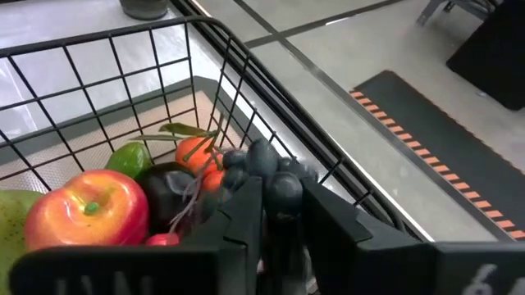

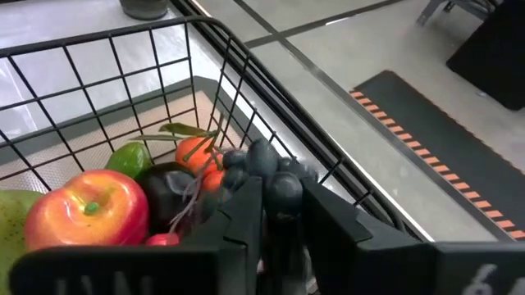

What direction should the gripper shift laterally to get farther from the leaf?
right

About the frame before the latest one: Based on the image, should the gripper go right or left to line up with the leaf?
left

